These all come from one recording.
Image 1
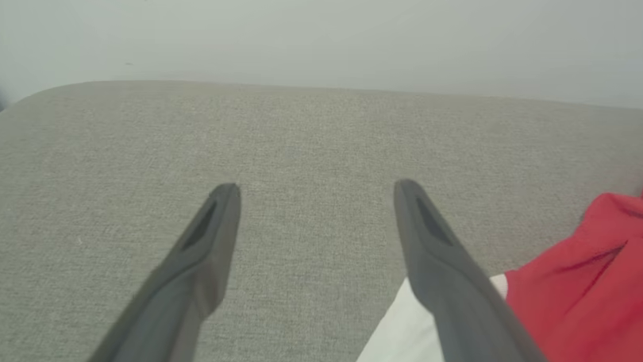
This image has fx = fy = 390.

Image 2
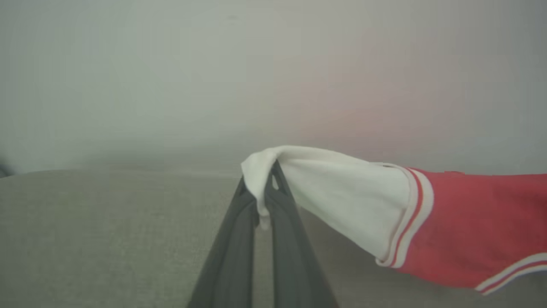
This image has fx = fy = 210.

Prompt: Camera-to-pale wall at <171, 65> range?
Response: ~35.5 cm

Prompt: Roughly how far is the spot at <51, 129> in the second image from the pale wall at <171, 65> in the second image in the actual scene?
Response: ~36.3 cm

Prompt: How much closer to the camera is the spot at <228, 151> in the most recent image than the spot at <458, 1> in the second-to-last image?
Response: 9.5 cm

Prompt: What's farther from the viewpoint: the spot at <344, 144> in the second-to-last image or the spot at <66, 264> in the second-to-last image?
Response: The spot at <344, 144> in the second-to-last image

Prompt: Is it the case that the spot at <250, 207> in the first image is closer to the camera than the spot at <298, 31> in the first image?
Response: Yes

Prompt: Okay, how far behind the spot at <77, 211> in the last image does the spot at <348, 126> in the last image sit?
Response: ~20.2 cm

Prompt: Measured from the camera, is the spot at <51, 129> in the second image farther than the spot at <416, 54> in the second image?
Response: Yes

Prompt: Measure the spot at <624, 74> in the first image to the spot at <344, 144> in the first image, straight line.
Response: ~56.7 cm

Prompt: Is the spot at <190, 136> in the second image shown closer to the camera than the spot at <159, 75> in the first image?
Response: Yes

